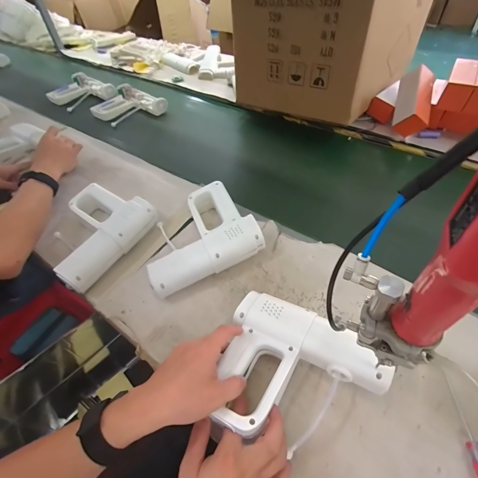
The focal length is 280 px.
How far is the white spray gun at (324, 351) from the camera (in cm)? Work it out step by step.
Edge pixels: (232, 317), (392, 380)
Physical span ≈ 21.8 cm
Span in the image = √((392 - 232)² + (380 - 317)²) = 172 px
Distance from the camera = focal length × physical span / span in the image = 280 × 21.8 / 172 = 35.5 cm
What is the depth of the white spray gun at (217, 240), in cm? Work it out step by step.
Edge pixels: (146, 269), (253, 216)
Physical span ≈ 23.0 cm
Span in the image = √((253 - 146)² + (269 - 216)²) = 119 px
Distance from the camera = focal length × physical span / span in the image = 280 × 23.0 / 119 = 54.1 cm
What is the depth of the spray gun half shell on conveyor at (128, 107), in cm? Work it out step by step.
Edge pixels: (94, 116), (164, 98)
Physical span ≈ 25.6 cm
Span in the image = √((164 - 94)² + (116 - 98)²) = 72 px
Distance from the camera = focal length × physical span / span in the image = 280 × 25.6 / 72 = 99.6 cm
